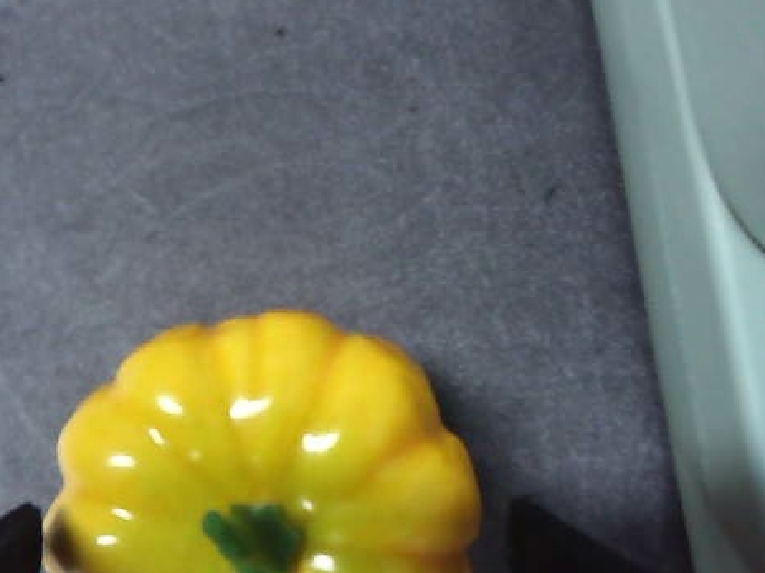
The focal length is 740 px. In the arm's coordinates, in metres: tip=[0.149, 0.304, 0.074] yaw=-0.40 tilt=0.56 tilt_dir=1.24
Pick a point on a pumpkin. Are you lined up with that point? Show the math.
Pumpkin: at (265, 524)
Going straight down, the gripper lands at: (280, 526)
Gap right in the image ~ -0.003 m
Gap up in the image ~ 0.001 m
Image right, in the arm's axes = (cos(yaw), sin(yaw)) = (cos(-0.40), sin(-0.40)) = (0.921, -0.389)
Image up, in the arm's axes = (-sin(yaw), cos(yaw)) = (0.389, 0.921)
Move = gap right * image right + gap up * image up = -0.003 * (0.921, -0.389) + 0.001 * (0.389, 0.921) = (-0.002, 0.002) m
Goal = tip + move = (0.149, 0.304) + (-0.002, 0.002) = (0.147, 0.306) m
Length of the move = sqrt((-0.002)**2 + 0.002**2) = 0.003 m
Lined up (within 0.02 m)? 0.003 < 0.02, so yes
